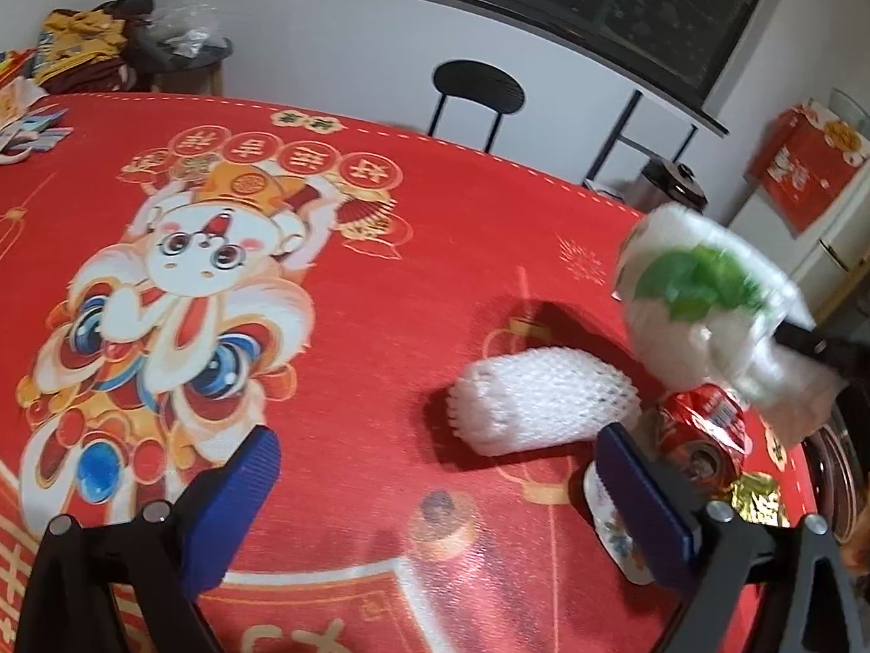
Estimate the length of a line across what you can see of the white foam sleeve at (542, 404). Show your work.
Real span ≈ 6.0 cm
Opposite edges: (533, 348), (550, 447)
Apparent span = √((550 − 533)² + (447 − 348)²) = 100 px
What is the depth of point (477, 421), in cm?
21.3
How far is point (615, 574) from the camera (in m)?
0.21
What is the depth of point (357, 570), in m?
0.18
